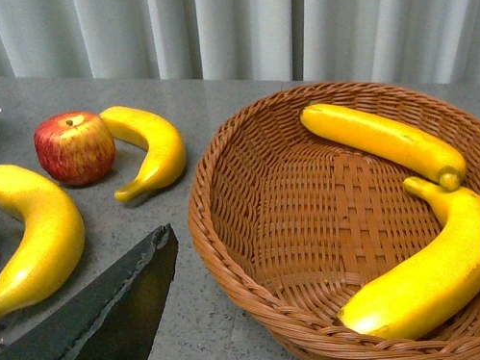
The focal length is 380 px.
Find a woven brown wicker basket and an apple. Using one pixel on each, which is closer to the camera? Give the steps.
Woven brown wicker basket: at (300, 217), depth ≈ 32.5 cm
Apple: at (73, 141), depth ≈ 36.0 cm
Depths: 32.5 < 36.0
Closer to the camera: woven brown wicker basket
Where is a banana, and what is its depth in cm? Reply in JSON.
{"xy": [48, 254], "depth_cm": 26.3}
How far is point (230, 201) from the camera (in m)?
0.308
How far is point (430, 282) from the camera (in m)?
0.227
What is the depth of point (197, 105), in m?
0.557
